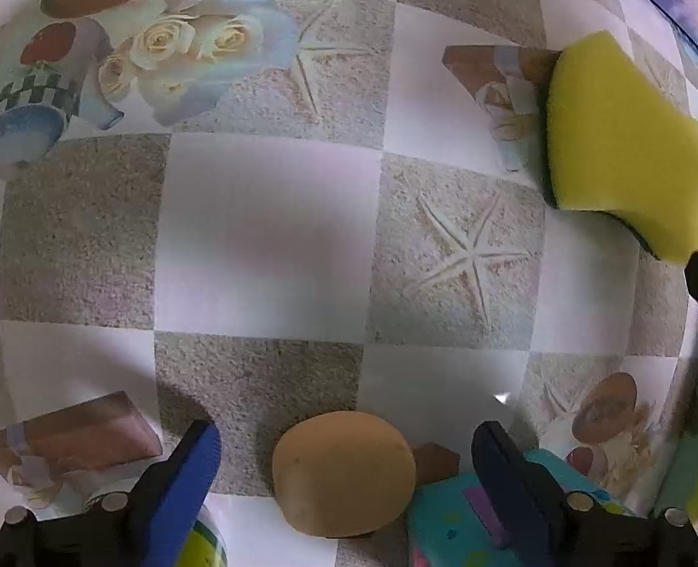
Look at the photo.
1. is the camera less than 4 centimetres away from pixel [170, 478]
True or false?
False.
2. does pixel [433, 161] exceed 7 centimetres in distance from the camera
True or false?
True.
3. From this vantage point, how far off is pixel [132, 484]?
Seen from the camera, pixel [132, 484] lies at a depth of 10.2 centimetres.
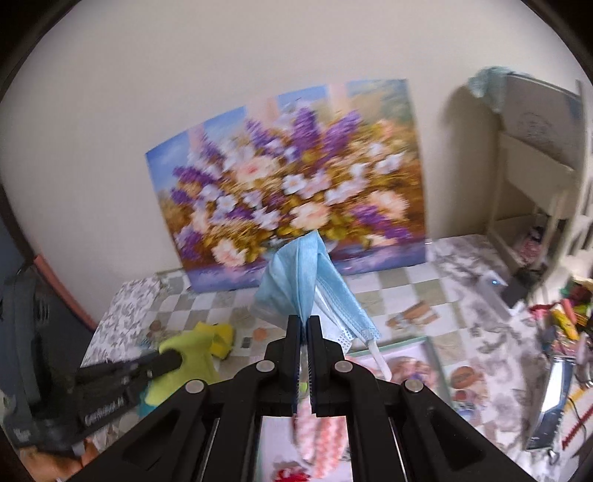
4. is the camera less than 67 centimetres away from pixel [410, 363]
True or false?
True.
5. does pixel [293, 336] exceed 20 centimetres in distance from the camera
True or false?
False.
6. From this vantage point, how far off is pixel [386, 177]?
Seen from the camera, pixel [386, 177] lies at a depth of 38.9 centimetres.
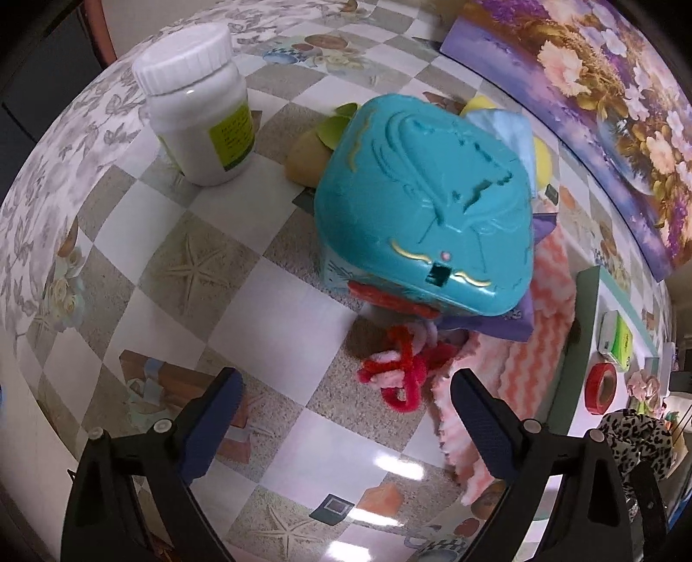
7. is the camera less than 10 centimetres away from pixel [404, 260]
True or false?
True.
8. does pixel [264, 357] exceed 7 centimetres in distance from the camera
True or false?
True.
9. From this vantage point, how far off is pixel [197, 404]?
Seen from the camera, pixel [197, 404] lies at a depth of 8.0 centimetres.
